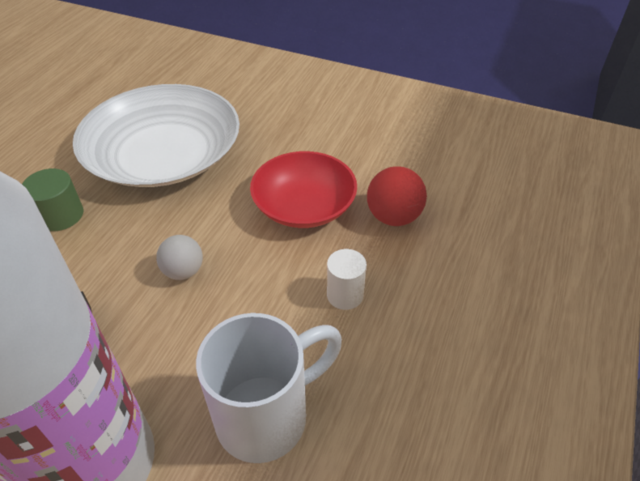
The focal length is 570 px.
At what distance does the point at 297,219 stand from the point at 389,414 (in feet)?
0.70

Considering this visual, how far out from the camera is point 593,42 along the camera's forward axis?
6.998 ft

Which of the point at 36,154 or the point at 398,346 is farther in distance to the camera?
the point at 36,154

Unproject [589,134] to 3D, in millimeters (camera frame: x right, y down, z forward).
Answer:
(308, -122, 657)

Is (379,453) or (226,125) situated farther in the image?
(226,125)

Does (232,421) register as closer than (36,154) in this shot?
Yes

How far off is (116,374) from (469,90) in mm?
1801

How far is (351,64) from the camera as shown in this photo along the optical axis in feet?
6.67

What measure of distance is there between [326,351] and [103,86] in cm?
49.6

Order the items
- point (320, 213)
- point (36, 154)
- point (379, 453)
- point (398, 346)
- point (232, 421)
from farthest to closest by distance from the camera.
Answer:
1. point (36, 154)
2. point (320, 213)
3. point (398, 346)
4. point (379, 453)
5. point (232, 421)

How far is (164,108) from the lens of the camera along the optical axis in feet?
2.19

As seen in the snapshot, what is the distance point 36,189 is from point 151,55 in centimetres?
31.6

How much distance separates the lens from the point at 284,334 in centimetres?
38.5

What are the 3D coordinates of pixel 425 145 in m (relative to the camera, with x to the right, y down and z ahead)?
(0.119, -0.107, 0.644)

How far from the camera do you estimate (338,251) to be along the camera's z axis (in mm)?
481

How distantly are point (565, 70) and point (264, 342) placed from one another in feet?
6.41

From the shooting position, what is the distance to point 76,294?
0.28m

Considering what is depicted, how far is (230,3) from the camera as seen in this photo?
2.35m

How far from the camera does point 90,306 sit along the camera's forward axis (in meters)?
0.49

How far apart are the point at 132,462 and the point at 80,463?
0.05 meters

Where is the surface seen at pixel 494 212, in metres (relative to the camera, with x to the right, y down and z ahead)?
(0.174, -0.028, 0.572)

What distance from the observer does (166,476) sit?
1.308ft

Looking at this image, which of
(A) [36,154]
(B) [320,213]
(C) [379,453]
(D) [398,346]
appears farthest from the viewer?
(A) [36,154]
